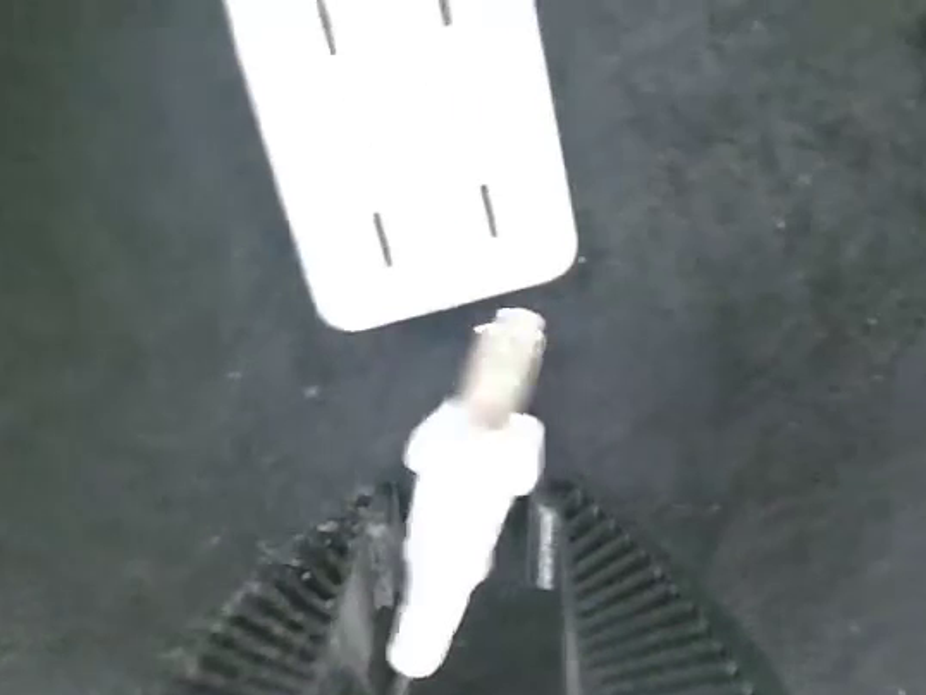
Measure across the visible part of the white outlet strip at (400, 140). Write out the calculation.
True span ≈ 3.0 cm
Opposite edges: (273, 170), (553, 105)
Span in pixels = sqrt((553 - 273)^2 + (170 - 105)^2) = 287 px
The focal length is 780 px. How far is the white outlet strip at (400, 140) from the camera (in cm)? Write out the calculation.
Distance from the camera = focal length * true span / span in pixels = 780 * 3.0 / 287 = 8.2 cm
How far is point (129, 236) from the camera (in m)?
0.097
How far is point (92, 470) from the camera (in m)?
0.106
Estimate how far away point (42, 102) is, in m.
0.091
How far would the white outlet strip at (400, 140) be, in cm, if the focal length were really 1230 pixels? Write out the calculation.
Distance from the camera = focal length * true span / span in pixels = 1230 * 3.0 / 287 = 12.9 cm
